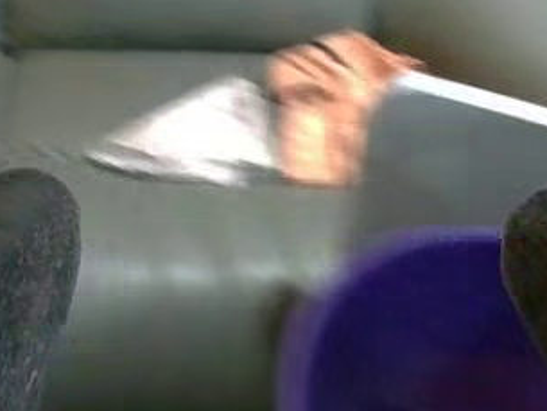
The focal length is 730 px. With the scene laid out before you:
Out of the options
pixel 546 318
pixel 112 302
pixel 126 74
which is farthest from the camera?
pixel 126 74

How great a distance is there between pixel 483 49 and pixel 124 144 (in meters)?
0.445

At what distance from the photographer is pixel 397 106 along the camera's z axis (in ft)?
1.678

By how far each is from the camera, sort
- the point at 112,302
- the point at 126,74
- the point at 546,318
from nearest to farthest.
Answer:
1. the point at 546,318
2. the point at 112,302
3. the point at 126,74

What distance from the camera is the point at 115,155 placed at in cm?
74.4

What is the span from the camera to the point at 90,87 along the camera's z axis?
2.728 feet

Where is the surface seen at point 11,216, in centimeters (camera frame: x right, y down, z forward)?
(-2.9, 0.1, 8.1)

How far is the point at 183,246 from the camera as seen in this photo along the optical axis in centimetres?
64.3

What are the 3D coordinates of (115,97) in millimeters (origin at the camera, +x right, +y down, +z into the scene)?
(-180, -123, 822)

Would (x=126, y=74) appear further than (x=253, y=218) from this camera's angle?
Yes

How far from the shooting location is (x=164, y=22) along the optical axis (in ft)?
3.051

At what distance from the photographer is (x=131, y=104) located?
817 mm

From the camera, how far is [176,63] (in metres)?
0.917

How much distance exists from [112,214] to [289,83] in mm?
300

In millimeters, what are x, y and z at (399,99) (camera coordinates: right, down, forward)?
(88, -74, 509)

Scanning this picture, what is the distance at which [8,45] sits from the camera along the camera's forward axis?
2.971 ft

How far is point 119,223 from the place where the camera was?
25.65 inches

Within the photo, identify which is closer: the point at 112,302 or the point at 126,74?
the point at 112,302

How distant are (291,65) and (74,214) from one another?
799mm

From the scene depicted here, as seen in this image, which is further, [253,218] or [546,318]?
[253,218]

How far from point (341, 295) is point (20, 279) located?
329mm

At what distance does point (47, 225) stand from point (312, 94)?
78.4 cm

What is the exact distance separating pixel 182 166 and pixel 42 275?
0.674m
